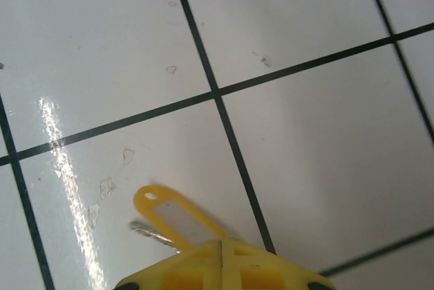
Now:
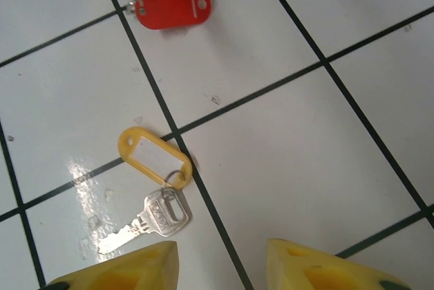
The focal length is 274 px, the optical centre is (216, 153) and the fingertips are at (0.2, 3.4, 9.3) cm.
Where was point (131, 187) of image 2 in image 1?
[158, 149]
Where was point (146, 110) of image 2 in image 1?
[182, 58]
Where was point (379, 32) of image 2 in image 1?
out of view
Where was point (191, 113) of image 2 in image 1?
[236, 72]
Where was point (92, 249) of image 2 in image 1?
[105, 217]
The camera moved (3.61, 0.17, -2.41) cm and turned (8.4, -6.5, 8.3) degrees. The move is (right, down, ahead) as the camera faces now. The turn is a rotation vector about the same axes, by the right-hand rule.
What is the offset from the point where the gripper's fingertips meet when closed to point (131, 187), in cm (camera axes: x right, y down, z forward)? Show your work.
Same point in image 1: (158, 149)
Lens distortion: small
Corrected for the turn = (158, 149) rotated by (-8.4, 6.5, -8.3) degrees = (192, 195)
Parallax in x = 192 − 131 = 61 px
Pixels from centre = 192 − 216 = -24 px
Depth = (focal length × move right − pixels from centre × move ahead) ÷ parallax = (274 × 3.61 − (-24) × (-2.41)) ÷ 61 = (989.14 − 57.84) ÷ 61 = 931.3 ÷ 61 = 15.3 cm
Right of the camera = (x − centre x) × depth ÷ focal length = (131 − 216) × 15.3 ÷ 274 = -4.7 cm
Down from the camera = (y − centre y) × depth ÷ focal length = (187 − 153) × 15.3 ÷ 274 = 1.9 cm
From the fingertips = (right, down, depth) − fingertips = (-4.7, 1.9, 15.3) − (0.2, 3.4, 9.3) = (-4.9, -1.5, 6.0) cm
Between the fingers? no
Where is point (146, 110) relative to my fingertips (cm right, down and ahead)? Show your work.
Same point in image 1: (182, 58)
Lens distortion: small
Corrected for the turn = (182, 58) rotated by (-8.4, 6.5, -8.3) degrees = (204, 105)
Parallax in x = 204 − 146 = 58 px
Pixels from centre = 204 − 216 = -12 px
Depth = (focal length × move right − pixels from centre × move ahead) ÷ parallax = (274 × 3.61 − (-12) × (-2.41)) ÷ 58 = (989.14 − 28.92) ÷ 58 = 960.22 ÷ 58 = 16.6 cm
Right of the camera = (x − centre x) × depth ÷ focal length = (146 − 216) × 16.6 ÷ 274 = -4.2 cm
Down from the camera = (y − centre y) × depth ÷ focal length = (110 − 153) × 16.6 ÷ 274 = -2.6 cm
From the fingertips = (right, down, depth) − fingertips = (-4.2, -2.6, 16.6) − (0.2, 3.4, 9.3) = (-4.4, -6.0, 7.3) cm
Between the fingers? no
